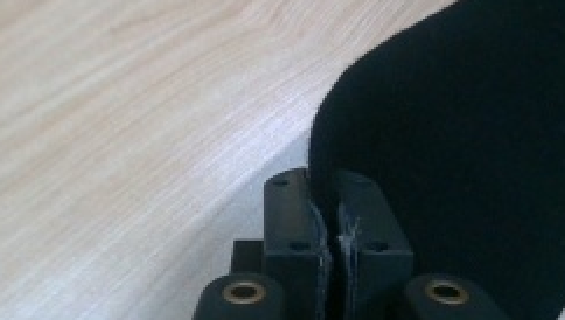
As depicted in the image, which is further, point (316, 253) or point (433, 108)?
point (433, 108)

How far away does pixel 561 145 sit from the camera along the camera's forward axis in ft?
0.626

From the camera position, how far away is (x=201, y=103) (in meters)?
0.206

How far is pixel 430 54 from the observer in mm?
209

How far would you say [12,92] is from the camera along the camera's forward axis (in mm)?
207

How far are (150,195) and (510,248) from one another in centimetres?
12.5

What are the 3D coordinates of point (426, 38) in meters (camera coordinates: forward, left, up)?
(0.216, -0.059, 0.050)

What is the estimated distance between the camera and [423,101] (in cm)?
19.6

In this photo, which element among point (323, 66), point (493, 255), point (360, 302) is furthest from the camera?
point (323, 66)

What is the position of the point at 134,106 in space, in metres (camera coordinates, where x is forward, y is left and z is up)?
(0.204, 0.060, 0.021)

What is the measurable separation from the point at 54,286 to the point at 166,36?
0.385 ft

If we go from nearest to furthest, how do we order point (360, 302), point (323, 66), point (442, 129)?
1. point (360, 302)
2. point (442, 129)
3. point (323, 66)

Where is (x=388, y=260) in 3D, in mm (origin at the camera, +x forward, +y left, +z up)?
(78, -16, -16)

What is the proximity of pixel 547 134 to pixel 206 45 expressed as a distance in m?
0.142

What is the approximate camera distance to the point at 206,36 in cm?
22.6

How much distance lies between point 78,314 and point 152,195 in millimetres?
48

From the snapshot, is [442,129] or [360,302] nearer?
[360,302]

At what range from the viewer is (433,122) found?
192 millimetres

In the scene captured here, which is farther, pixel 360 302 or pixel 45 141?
pixel 45 141

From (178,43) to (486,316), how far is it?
0.611ft

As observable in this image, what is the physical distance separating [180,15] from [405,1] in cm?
10.4

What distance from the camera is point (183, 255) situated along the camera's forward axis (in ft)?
0.556

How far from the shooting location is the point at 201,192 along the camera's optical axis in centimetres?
18.3
